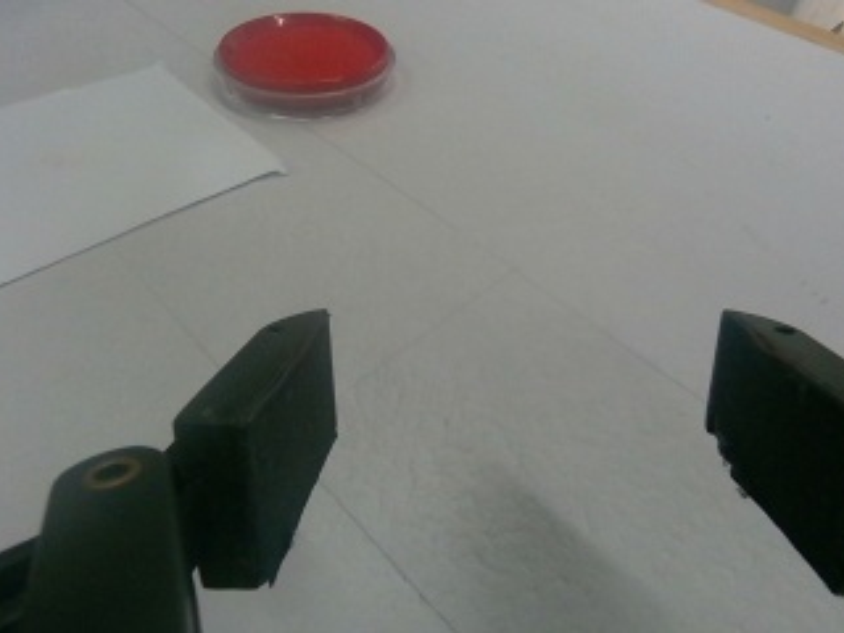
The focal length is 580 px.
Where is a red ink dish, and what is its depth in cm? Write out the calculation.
Pixel: (301, 61)
Edge pixels: (217, 65), (391, 65)
Apparent span = 391 - 217 = 174 px
True span ≈ 7.4 cm
Depth = focal length * true span / apparent span = 580 * 7.4 / 174 = 24.7 cm
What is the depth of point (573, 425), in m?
0.154
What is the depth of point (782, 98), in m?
0.294
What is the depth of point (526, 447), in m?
0.149
